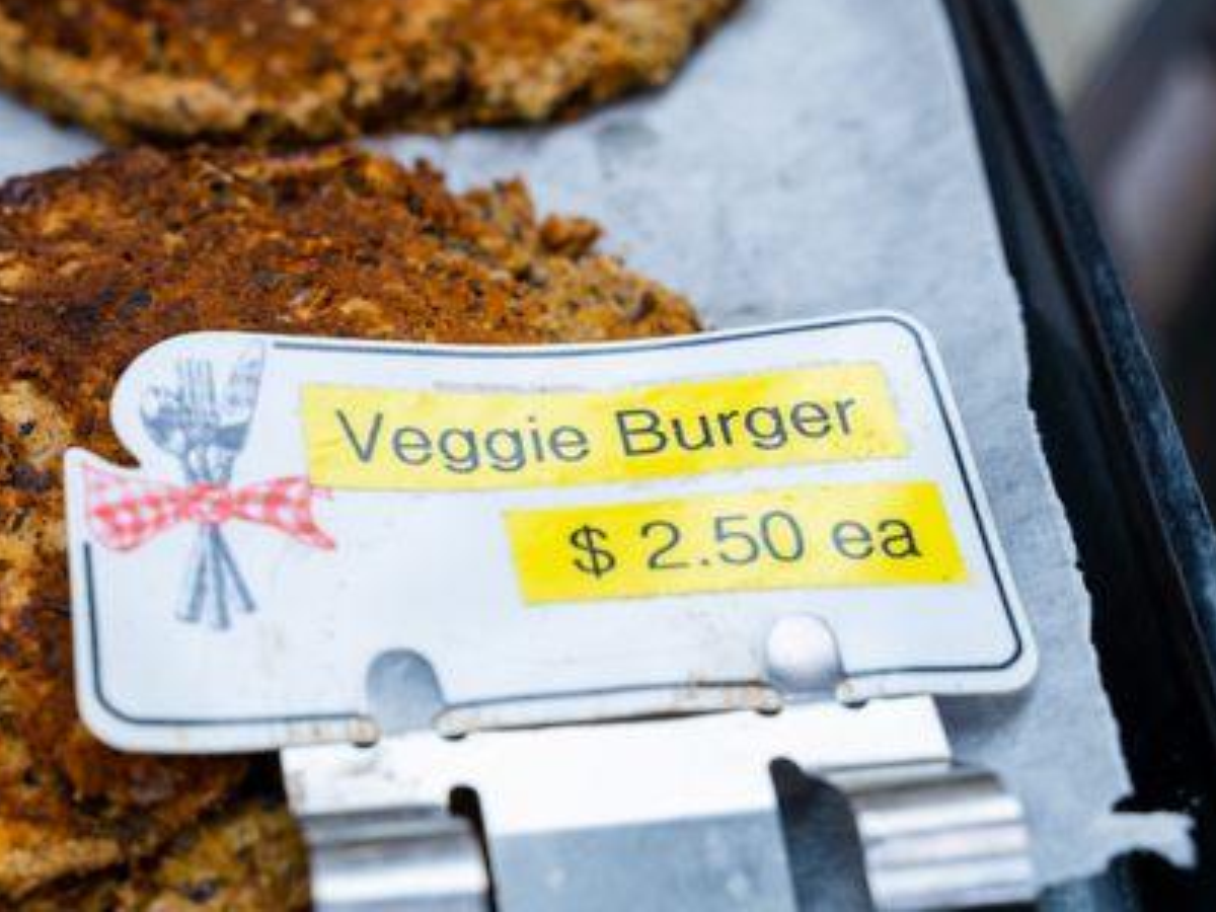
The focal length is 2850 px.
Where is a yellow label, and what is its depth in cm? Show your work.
Pixel: (597, 430)
Endpoints: (305, 442), (895, 418)
Apparent size = sqrt((895 - 305)**2 + (442 - 418)**2) = 590 px
True size ~ 6.5 cm
Distance from the camera = focal length * true size / apparent size = 2850 * 6.5 / 590 = 31.4 cm
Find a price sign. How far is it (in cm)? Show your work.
Pixel: (524, 533)
Endpoints: (77, 551), (980, 506)
Apparent size = sqrt((980 - 77)**2 + (551 - 506)**2) = 904 px
True size ~ 9.7 cm
Distance from the camera = focal length * true size / apparent size = 2850 * 9.7 / 904 = 30.6 cm
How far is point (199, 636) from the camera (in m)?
0.295
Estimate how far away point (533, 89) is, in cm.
40.8
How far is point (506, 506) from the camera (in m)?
0.308
